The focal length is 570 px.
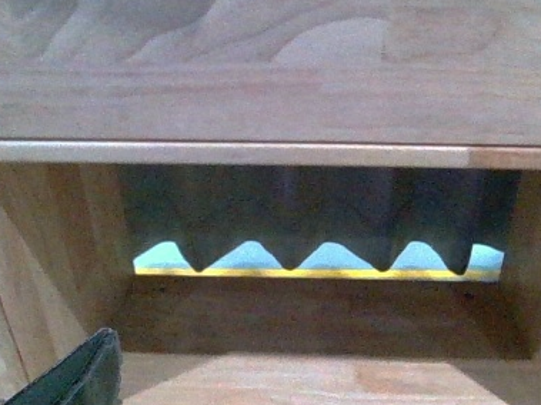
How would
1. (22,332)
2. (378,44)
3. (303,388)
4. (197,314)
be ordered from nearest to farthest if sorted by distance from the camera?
(378,44)
(22,332)
(303,388)
(197,314)

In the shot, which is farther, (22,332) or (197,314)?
(197,314)

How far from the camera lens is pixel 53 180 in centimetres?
57.9

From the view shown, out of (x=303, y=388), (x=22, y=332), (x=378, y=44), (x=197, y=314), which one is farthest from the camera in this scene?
(x=197, y=314)

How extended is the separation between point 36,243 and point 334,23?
1.144 feet

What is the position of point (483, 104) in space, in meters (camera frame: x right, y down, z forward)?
(0.152, -0.070, 0.401)

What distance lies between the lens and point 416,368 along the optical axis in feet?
2.288

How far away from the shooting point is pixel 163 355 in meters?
0.747

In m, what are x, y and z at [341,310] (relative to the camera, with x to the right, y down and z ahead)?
(0.104, 0.156, 0.817)

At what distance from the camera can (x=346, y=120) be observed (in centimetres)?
41.7

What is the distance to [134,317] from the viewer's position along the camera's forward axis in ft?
2.717

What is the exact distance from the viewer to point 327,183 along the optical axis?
0.786 m

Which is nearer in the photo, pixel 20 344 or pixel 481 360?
pixel 20 344

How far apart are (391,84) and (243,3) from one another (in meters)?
0.116

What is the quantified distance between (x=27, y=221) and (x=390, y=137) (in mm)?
338

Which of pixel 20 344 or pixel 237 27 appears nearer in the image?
pixel 237 27

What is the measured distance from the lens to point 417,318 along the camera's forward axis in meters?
0.790

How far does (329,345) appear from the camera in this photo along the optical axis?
29.45 inches

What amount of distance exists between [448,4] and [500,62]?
2.15 inches

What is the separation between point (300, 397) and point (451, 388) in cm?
18.2

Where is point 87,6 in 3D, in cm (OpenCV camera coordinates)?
(-12.3, -13.3, 39.5)

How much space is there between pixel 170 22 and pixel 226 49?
41 mm

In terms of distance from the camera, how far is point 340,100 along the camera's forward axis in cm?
40.9
